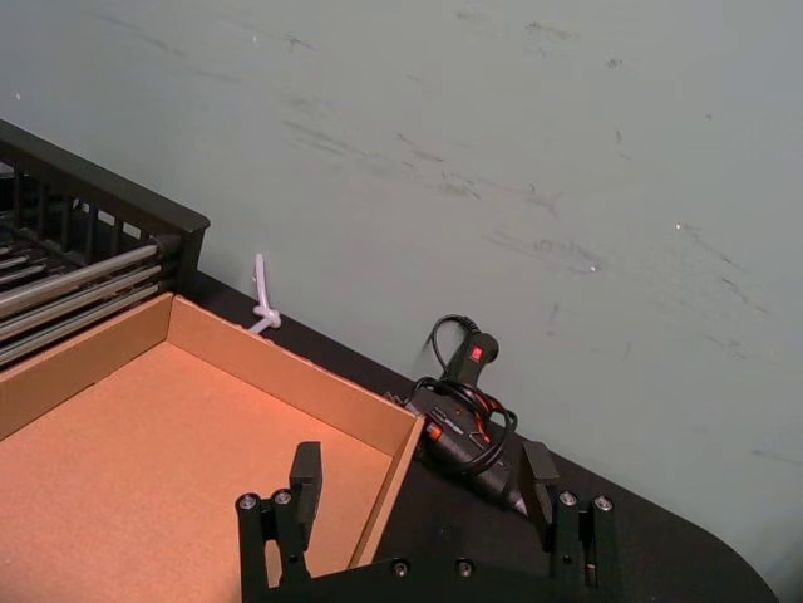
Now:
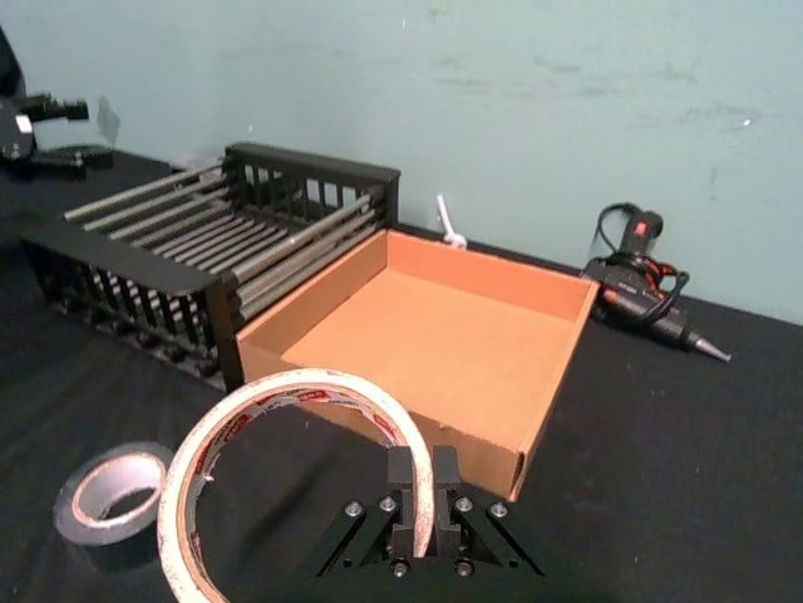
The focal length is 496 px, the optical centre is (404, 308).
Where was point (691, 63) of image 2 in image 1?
[555, 194]
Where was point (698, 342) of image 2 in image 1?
[518, 502]
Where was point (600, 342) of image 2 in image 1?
[416, 489]
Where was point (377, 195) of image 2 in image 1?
[168, 247]
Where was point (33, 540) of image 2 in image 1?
out of view
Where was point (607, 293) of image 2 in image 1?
[432, 428]
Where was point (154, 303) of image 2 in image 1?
out of view
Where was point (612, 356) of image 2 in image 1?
[426, 512]
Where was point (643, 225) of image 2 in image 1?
[479, 350]
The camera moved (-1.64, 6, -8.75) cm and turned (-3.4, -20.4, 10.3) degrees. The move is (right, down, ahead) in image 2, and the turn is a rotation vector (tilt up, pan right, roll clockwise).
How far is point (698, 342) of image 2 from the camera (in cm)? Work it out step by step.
Match in image 1: (518, 502)
Lens distortion: small
Corrected for the turn = (518, 502) rotated by (3.4, 20.4, -10.3) degrees = (763, 455)
Disparity in y = 455 - 342 = 113 px
Pixels from centre = 455 - 308 = 147 px
Depth = (focal length · move down - pixels from centre · move ahead) / disparity = (496 · 6 - 147 · (-8.75)) / 113 = (2976 - (-1286.25)) / 113 = 4262.25 / 113 = 37.7 cm
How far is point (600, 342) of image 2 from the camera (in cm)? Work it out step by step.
Match in image 1: (416, 489)
Lens distortion: small
Corrected for the turn = (416, 489) rotated by (3.4, 20.4, -10.3) degrees = (632, 448)
Disparity in y = 448 - 342 = 106 px
Pixels from centre = 448 - 308 = 140 px
Depth = (focal length · move down - pixels from centre · move ahead) / disparity = (496 · 6 - 140 · (-8.75)) / 106 = (2976 - (-1225)) / 106 = 4201 / 106 = 39.6 cm
